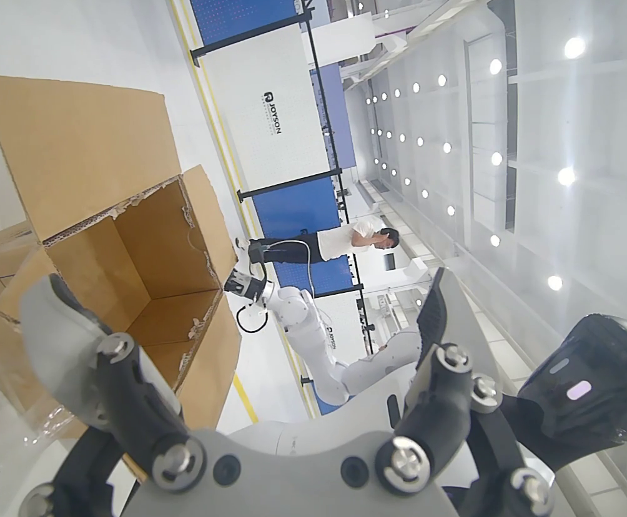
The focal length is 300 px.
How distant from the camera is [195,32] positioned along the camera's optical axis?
2545mm

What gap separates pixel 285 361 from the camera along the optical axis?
3.807 meters

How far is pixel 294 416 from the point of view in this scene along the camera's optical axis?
3.658 meters

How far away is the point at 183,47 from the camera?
248.0 cm

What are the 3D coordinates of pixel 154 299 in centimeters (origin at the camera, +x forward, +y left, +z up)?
(57.7, 31.9, -8.2)

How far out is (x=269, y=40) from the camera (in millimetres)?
2580

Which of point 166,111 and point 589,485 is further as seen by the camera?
point 589,485

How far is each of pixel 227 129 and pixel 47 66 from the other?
6.341 ft

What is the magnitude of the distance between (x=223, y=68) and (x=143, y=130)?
9.465ft

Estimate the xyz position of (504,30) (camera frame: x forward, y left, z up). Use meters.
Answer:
(4.975, -3.239, 3.836)

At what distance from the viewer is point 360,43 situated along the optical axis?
619.8cm

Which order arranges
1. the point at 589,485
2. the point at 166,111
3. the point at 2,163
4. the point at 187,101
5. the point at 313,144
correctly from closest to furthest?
the point at 2,163, the point at 166,111, the point at 187,101, the point at 313,144, the point at 589,485

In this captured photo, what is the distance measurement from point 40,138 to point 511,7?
7.065m

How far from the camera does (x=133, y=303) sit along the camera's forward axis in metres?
0.521

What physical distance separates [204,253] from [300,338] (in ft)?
1.202

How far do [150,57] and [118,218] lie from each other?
204.4 cm

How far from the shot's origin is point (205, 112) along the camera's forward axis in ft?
8.903

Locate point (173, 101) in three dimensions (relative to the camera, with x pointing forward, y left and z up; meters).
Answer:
(2.115, 1.029, 1.162)

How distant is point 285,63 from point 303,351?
2730mm

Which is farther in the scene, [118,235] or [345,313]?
[345,313]

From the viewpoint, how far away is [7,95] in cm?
18.2

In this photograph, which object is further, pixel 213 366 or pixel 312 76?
pixel 312 76

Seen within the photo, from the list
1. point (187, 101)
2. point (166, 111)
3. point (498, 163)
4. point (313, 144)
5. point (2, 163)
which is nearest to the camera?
point (2, 163)
